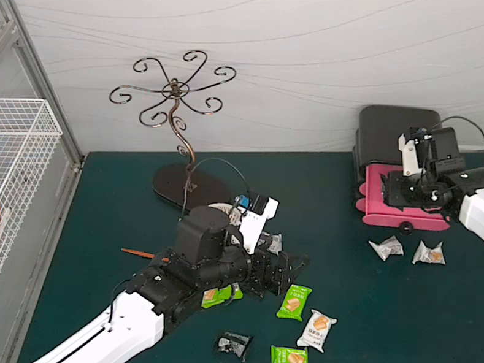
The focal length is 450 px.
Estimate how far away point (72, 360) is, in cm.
47.2
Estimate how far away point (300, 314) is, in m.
0.936
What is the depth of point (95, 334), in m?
0.497
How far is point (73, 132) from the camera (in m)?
1.216
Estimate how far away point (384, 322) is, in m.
0.945
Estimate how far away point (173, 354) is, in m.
0.881
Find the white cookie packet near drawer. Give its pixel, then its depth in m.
(392, 245), 1.020 m
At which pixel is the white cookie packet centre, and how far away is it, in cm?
(314, 333), 89.9 cm
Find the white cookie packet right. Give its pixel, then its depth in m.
(434, 254), 1.007 m
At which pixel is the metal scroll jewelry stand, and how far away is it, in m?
(189, 183), 1.145 m
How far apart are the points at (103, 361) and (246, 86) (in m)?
0.788
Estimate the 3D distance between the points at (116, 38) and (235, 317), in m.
0.677
